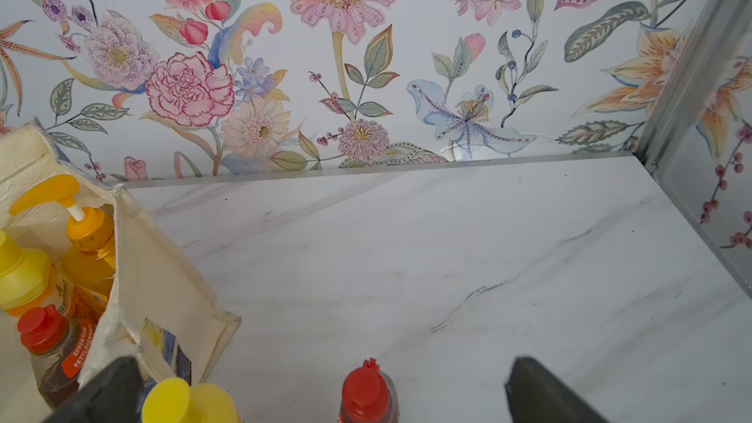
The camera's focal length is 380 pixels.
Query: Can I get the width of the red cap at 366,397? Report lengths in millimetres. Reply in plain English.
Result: For the red cap at 366,397, the width is 30 mm.
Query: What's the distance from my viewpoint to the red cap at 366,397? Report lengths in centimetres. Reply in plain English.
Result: The red cap at 366,397 has a depth from the camera of 23.3 cm.
